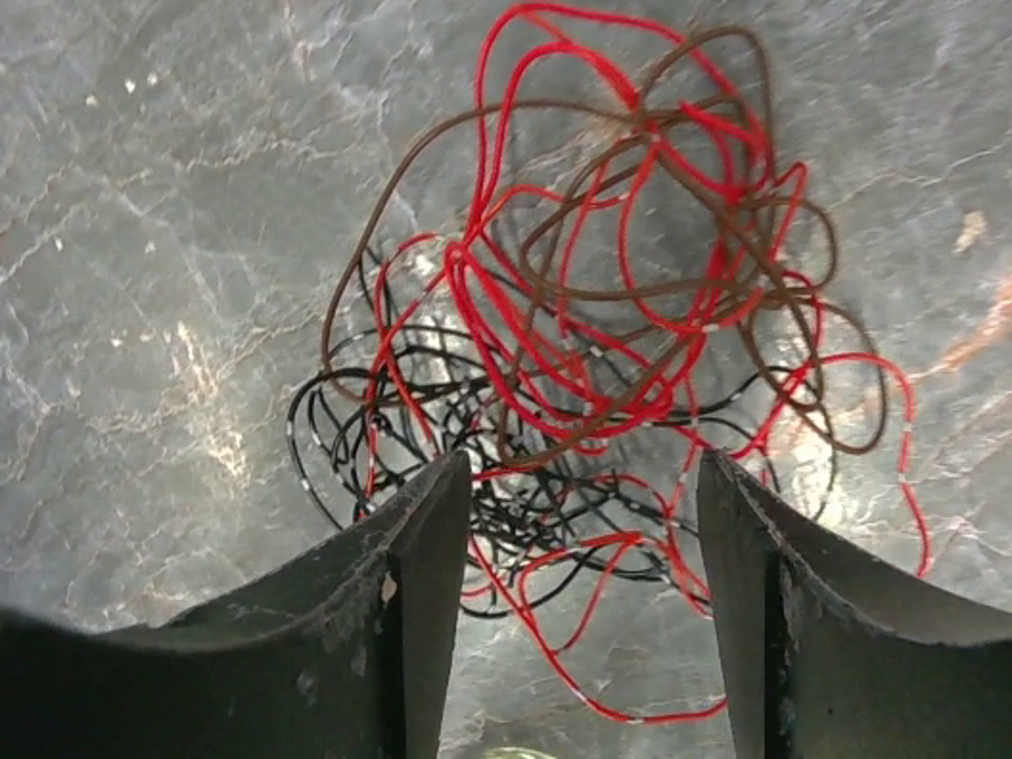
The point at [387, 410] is 0.000 meters above the tabletop.
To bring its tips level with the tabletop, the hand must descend 0.068 meters.
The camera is 0.203 meters above the tabletop.
